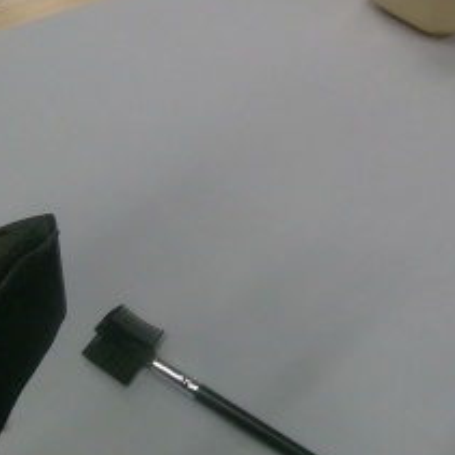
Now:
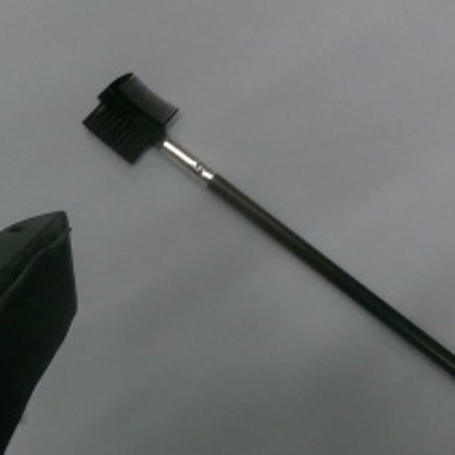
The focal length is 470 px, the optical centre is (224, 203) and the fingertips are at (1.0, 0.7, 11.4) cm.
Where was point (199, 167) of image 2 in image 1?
[185, 380]
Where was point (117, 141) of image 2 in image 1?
[112, 366]
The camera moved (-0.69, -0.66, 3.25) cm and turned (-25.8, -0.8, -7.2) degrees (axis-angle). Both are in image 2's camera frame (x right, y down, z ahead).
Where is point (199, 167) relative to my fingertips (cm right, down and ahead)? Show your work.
Same point in image 1: (185, 380)
Lens distortion: small
With the camera's turn undone = (185, 380) rotated by (25.8, 0.8, 7.2) degrees = (186, 156)
Shift in x = 186 − 199 = -13 px
Pixels from centre = 186 − 224 = -38 px
Depth = (focal length × move right − pixels from centre × move ahead) / shift = (470 × (-0.69) − (-38) × 3.25) / (-13) = (-324.3 − (-123.5)) / (-13) = -200.8 / (-13) = 15.4 cm
Right of the camera = (x − centre x) × depth / focal length = (199 − 224) × 15.4 / 470 = -0.8 cm
Down from the camera = (y − centre y) × depth / focal length = (167 − 203) × 15.4 / 470 = -1.2 cm
Offset = (right, down, depth) − fingertips = (-0.8, -1.2, 15.4) − (1.0, 0.7, 11.4) = (-1.8, -1.9, 4.0) cm
Between the fingers? no
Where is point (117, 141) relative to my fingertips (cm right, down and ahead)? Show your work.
Same point in image 1: (112, 366)
Lens distortion: small
With the camera's turn undone = (112, 366) rotated by (25.8, 0.8, 7.2) degrees = (118, 134)
Shift in y = 134 − 141 = -7 px, too small to triangulate
Depth by eye ≈ 16.0 cm
Right of the camera = (x − centre x) × depth / focal length = (117 − 224) × 16.0 / 470 = -3.6 cm
Down from the camera = (y − centre y) × depth / focal length = (141 − 203) × 16.0 / 470 = -2.1 cm
Offset = (right, down, depth) − fingertips = (-3.6, -2.1, 16.0) − (1.0, 0.7, 11.4) = (-4.6, -2.8, 4.6) cm
Between the fingers? no
